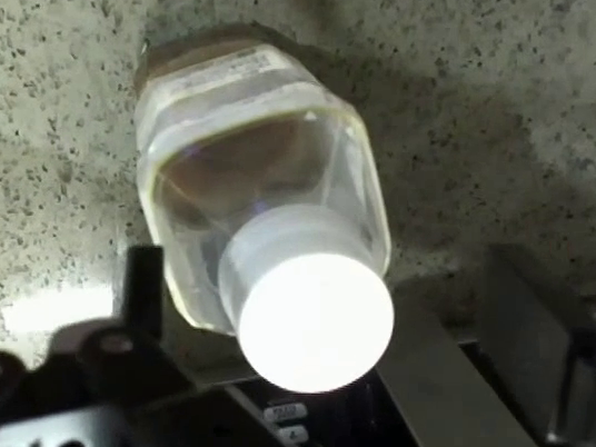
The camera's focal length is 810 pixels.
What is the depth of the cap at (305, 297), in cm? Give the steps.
Actual size ≈ 3.9 cm
Endpoints: (271, 211), (341, 385)
Size in the image = √((341 - 271)² + (385 - 211)²) = 188 px
Distance from the camera = focal length · actual size / size in the image = 810 · 3.9 / 188 = 16.8 cm
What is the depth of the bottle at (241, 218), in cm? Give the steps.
Actual size ≈ 5.7 cm
Endpoints: (154, 239), (378, 186)
Size in the image = √((378 - 154)² + (239 - 186)²) = 230 px
Distance from the camera = focal length · actual size / size in the image = 810 · 5.7 / 230 = 20.1 cm
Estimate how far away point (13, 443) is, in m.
0.112
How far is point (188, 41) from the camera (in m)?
0.344
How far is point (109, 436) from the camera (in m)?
0.113
